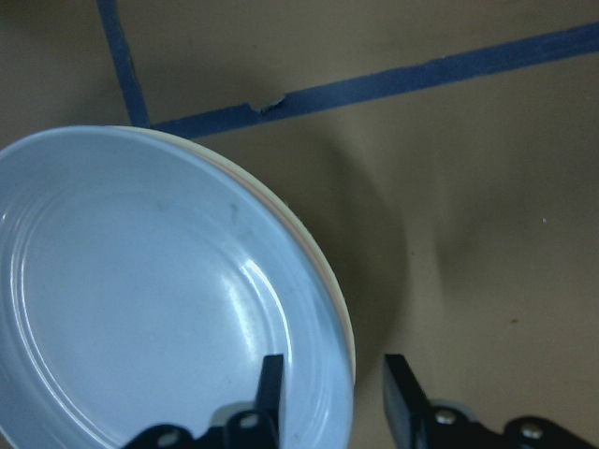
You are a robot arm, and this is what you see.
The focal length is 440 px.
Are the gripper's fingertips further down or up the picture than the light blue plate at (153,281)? Down
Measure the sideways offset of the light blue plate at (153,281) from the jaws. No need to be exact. Left by 8cm
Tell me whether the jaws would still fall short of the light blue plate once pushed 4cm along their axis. Yep
